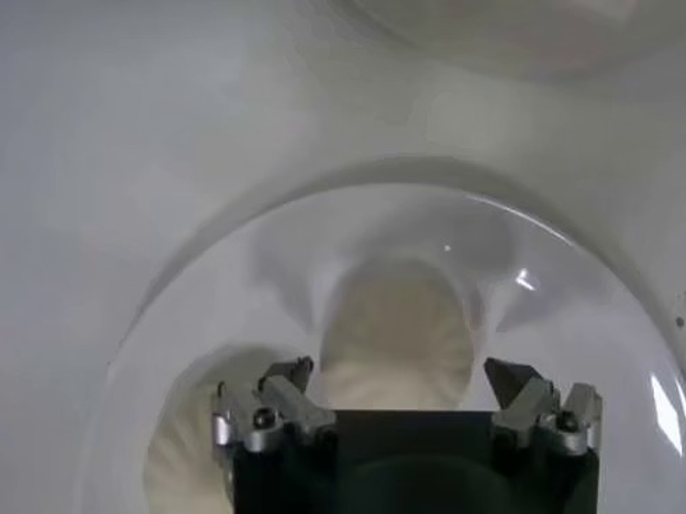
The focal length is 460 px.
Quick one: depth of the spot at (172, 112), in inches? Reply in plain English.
About 10.8 in from the camera.
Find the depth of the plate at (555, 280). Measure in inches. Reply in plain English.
The camera is 9.5 in from the plate at (555, 280).
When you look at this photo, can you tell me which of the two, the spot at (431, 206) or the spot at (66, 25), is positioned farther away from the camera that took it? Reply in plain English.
The spot at (66, 25) is the more distant one.
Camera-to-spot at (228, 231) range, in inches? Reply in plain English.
About 10.5 in from the camera.
